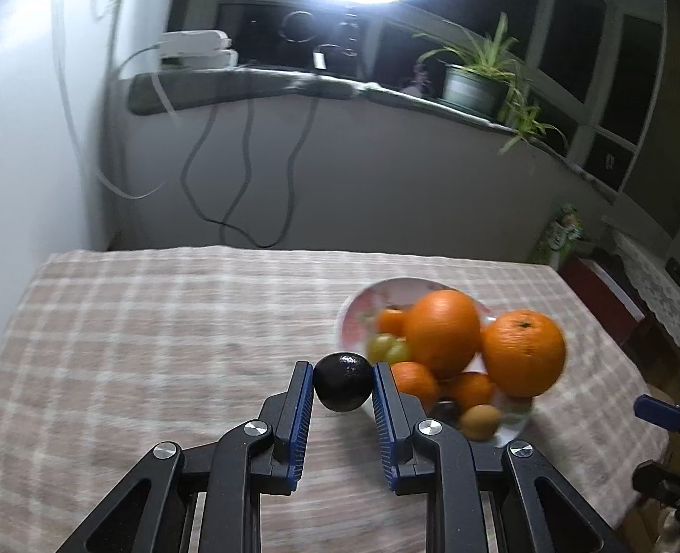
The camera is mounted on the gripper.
Q1. For this image, is the camera closer to pixel (x=102, y=280) or not, when compared with pixel (x=180, y=216)?
A1. Yep.

Q2. What's the distance from my viewpoint to pixel (x=177, y=74)? Reply in plain English.
A2. Relative to the camera, pixel (x=177, y=74) sits at a depth of 0.383 meters.

Q3. Seen from the camera, which is farther off, pixel (x=464, y=453) or pixel (x=189, y=94)? Reply in plain English.
A3. Looking at pixel (x=464, y=453) and pixel (x=189, y=94), the one further back is pixel (x=189, y=94).

